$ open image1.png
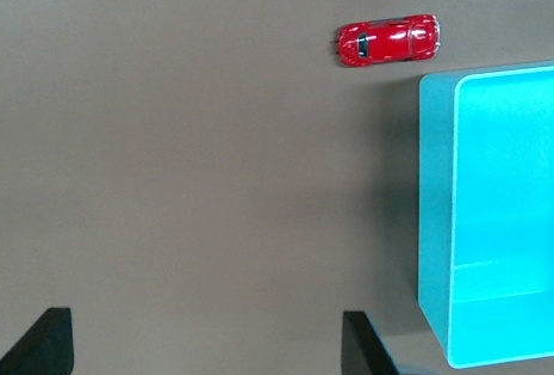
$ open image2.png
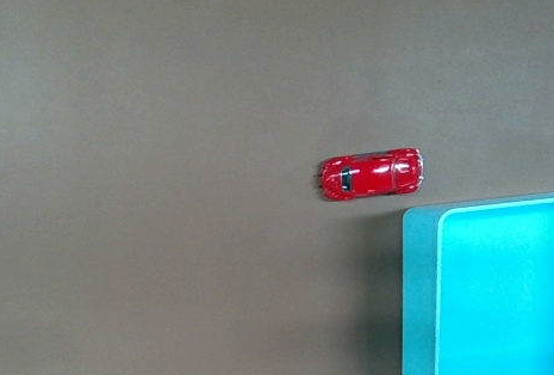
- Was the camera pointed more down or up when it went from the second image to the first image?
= down
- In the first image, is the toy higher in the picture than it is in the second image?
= yes
